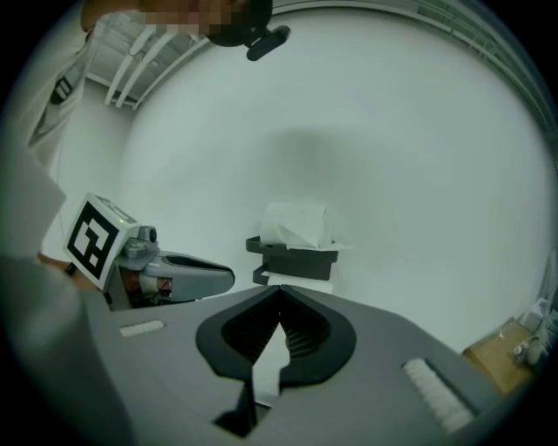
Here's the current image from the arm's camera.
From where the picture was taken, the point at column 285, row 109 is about 308 mm away.
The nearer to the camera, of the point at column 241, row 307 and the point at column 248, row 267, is the point at column 241, row 307.
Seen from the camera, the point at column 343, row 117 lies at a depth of 263 mm.
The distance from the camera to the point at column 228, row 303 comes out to 74 mm.
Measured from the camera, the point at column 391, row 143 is 230 mm away.
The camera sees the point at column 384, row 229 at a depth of 242 mm.
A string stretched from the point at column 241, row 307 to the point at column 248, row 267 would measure 285 mm.
